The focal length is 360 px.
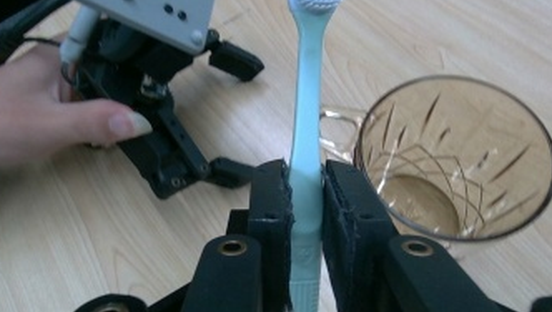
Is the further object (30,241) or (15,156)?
(30,241)

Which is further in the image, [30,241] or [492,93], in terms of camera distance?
[30,241]

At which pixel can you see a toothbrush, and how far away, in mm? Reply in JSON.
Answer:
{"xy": [305, 93], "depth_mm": 96}

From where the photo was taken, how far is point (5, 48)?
0.209 m

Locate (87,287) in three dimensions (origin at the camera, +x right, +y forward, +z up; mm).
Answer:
(-127, 239, -89)

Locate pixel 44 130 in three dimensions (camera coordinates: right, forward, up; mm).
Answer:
(-130, 201, 14)

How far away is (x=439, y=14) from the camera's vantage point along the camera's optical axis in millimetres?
318

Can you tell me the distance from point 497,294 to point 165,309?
217 mm

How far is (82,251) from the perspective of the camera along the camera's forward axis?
9.90 inches

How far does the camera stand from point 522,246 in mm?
221

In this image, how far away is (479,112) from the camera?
0.173m

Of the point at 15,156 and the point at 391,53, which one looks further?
the point at 391,53

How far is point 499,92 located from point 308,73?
10.6cm

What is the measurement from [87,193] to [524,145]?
28.0cm

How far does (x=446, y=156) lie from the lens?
21.7 centimetres

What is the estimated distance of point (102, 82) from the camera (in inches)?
7.74

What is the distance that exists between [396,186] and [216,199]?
0.411 ft

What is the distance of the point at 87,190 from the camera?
0.898ft
